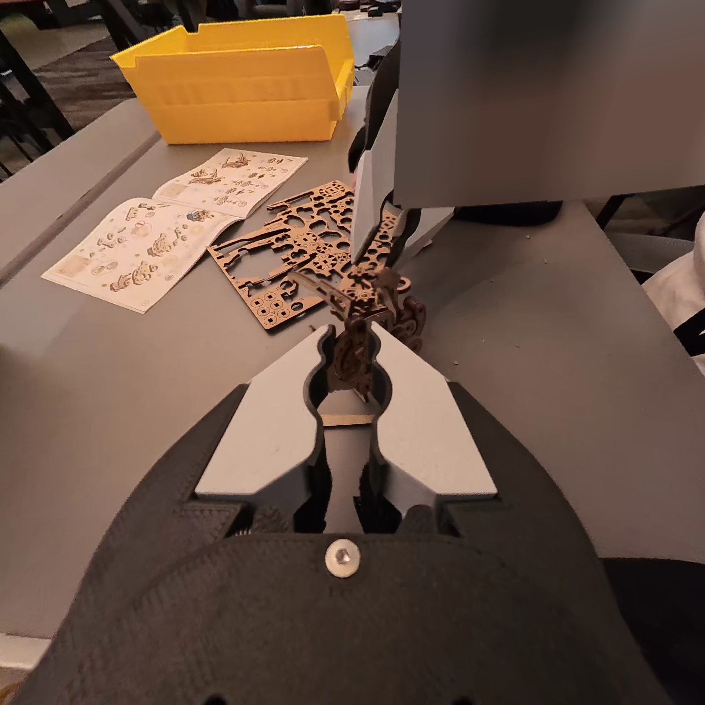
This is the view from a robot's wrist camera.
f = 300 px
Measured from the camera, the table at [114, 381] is 0.216 meters away.
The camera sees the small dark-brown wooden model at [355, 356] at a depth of 0.153 meters.
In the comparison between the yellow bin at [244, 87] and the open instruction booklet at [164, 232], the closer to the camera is the open instruction booklet.
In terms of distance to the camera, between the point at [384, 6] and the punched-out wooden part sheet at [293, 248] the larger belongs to the point at [384, 6].
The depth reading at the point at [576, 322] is 0.224 meters.
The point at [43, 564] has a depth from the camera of 0.154 meters.
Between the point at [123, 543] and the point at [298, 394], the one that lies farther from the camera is the point at [298, 394].
